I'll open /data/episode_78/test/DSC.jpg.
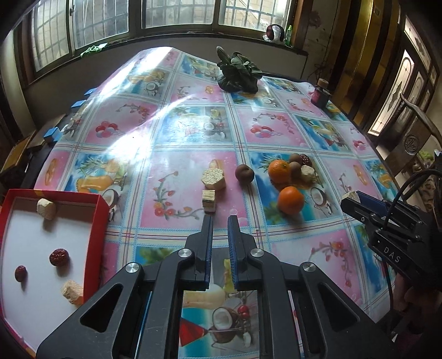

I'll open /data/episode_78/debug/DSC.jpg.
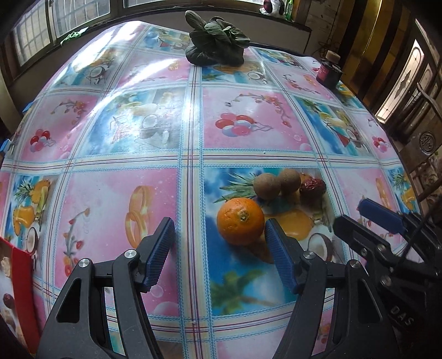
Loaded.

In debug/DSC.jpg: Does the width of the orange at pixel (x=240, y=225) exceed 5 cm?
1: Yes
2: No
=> 2
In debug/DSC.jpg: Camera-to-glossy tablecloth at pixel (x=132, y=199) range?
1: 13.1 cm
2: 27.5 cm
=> 1
